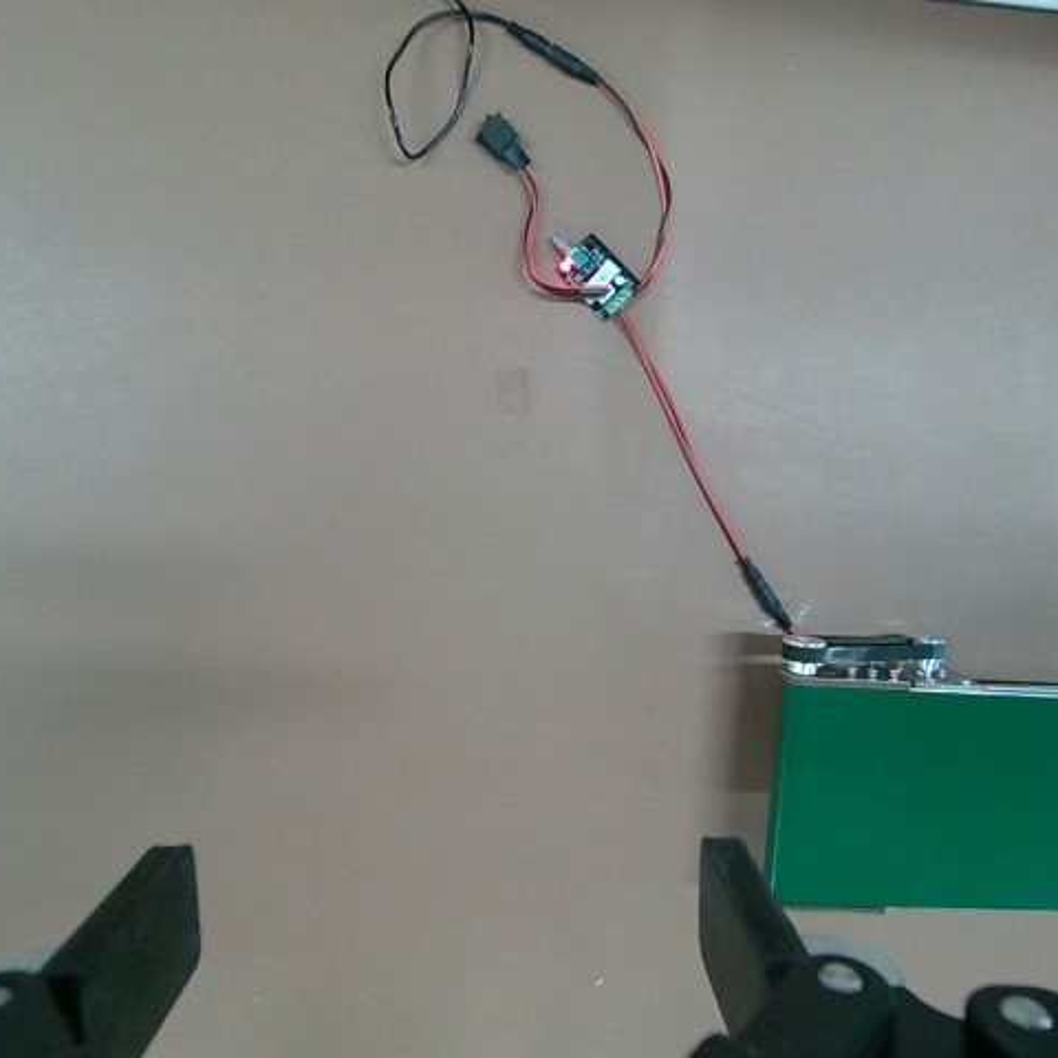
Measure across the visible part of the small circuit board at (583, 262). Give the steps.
Actual size ≈ 6.4 cm
Opposite edges: (557, 236), (624, 303)
Apparent size = √((624 - 557)² + (303 - 236)²) = 95 px
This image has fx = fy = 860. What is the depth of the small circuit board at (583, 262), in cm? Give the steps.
Distance = focal length × actual size / apparent size = 860 × 6.4 / 95 = 57.9 cm
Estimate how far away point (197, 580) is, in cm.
58.4
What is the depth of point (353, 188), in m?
0.56
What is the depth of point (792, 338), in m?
0.59
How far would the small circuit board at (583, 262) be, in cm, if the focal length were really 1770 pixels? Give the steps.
Distance = focal length × actual size / apparent size = 1770 × 6.4 / 95 = 119.2 cm
